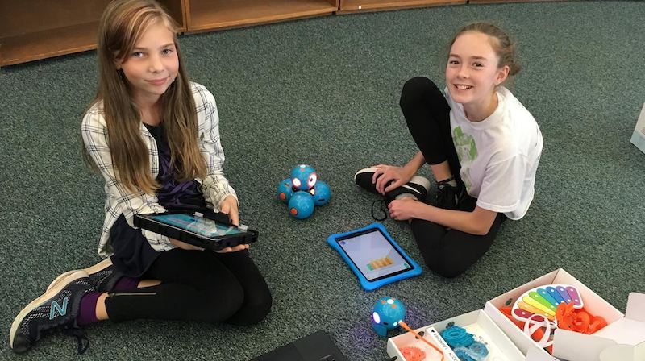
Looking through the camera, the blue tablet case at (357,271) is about 2.31 m away.
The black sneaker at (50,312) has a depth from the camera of 2.08 m.
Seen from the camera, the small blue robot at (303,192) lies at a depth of 2.49 m.
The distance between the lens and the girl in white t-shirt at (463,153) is 2.38 m.
